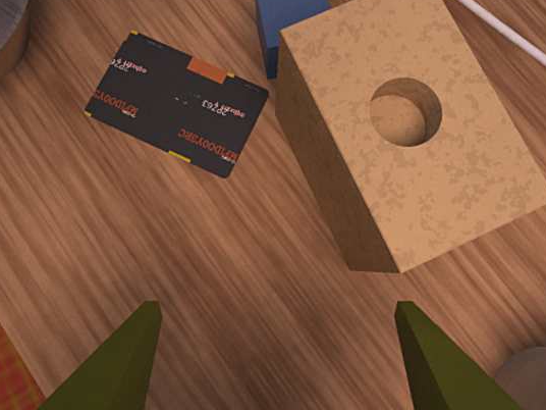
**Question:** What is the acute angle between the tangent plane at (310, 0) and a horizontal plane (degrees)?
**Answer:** 0

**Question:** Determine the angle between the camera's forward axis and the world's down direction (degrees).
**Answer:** 9

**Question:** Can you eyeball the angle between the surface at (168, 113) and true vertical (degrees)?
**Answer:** 90

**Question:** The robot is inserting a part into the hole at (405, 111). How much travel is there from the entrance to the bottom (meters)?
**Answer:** 0.014

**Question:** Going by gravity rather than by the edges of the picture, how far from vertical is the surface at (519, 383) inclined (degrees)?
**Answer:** 3

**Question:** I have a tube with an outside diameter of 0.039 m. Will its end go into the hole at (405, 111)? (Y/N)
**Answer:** N.

